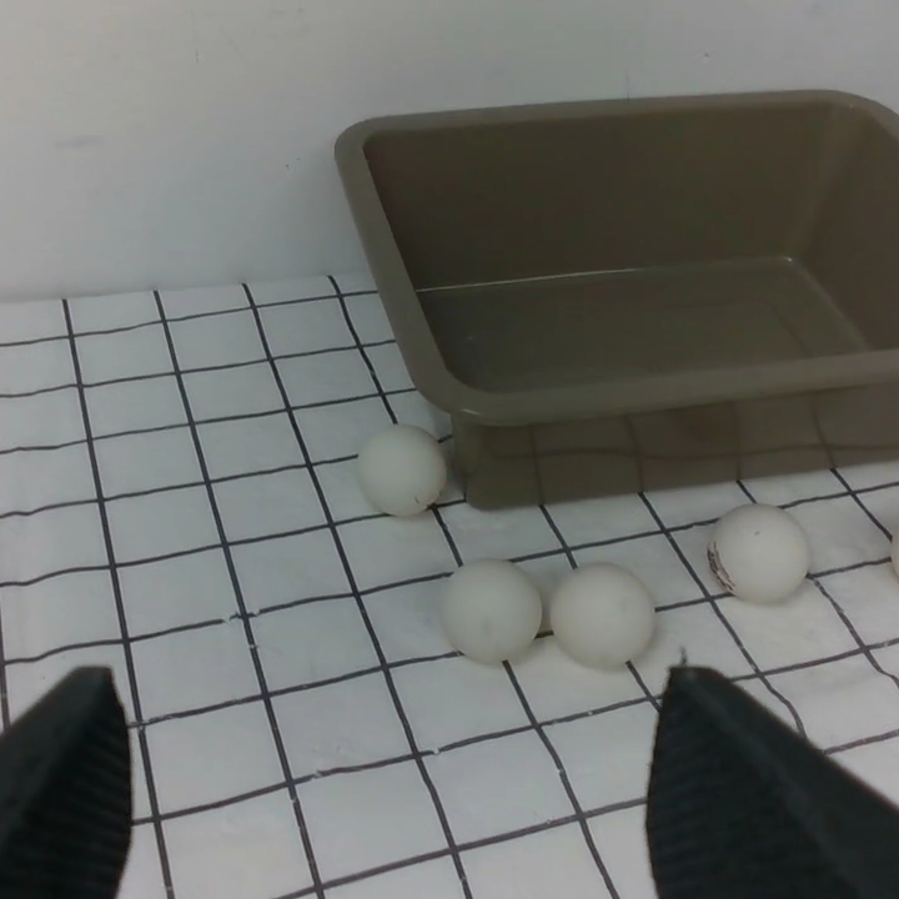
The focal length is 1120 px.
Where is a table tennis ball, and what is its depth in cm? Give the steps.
Position in the image: (761, 541)
Endpoints: (759, 505), (759, 602)
Size in pixels = 602 - 505 = 97 px
Physical size ≈ 4.0 cm
Distance from the camera = focal length × physical size / size in pixels = 1120 × 4.0 / 97 = 46.2 cm
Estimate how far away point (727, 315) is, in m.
0.63
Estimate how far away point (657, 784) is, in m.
0.12
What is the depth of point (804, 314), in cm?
63.2
